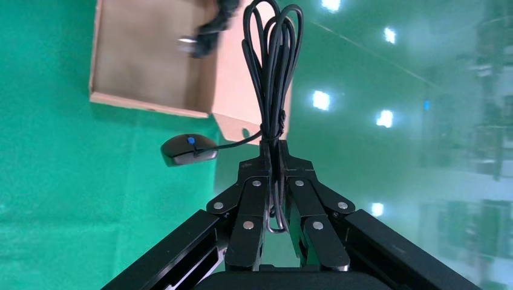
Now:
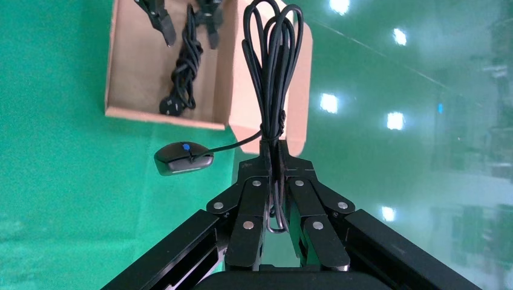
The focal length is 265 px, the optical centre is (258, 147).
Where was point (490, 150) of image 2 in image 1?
[476, 148]
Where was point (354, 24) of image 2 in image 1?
[344, 22]
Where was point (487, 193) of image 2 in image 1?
[473, 189]
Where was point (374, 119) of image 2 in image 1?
[362, 115]
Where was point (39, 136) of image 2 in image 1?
[24, 120]
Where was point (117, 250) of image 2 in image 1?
[102, 234]
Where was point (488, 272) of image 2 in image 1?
[472, 265]
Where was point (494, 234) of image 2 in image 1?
[478, 228]
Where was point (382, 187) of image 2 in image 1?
[368, 181]
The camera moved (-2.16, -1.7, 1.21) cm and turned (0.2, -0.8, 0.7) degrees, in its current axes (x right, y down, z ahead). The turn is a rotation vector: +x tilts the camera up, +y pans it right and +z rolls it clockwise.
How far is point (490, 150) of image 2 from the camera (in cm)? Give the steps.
Match in image 1: (476, 148)
Lens distortion: small
With the camera's turn undone = (476, 148) rotated by (-0.2, 0.8, -0.7) degrees = (482, 146)
Disparity in x = 482 - 490 = -8 px, too small to triangulate
Depth by eye ~ 117.4 cm
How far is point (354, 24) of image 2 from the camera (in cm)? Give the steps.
Match in image 1: (344, 22)
Lens distortion: small
With the camera's turn undone = (344, 22) rotated by (-0.2, 0.8, -0.7) degrees = (346, 21)
Disparity in x = 346 - 354 = -8 px, too small to triangulate
Depth by eye ~ 68.4 cm
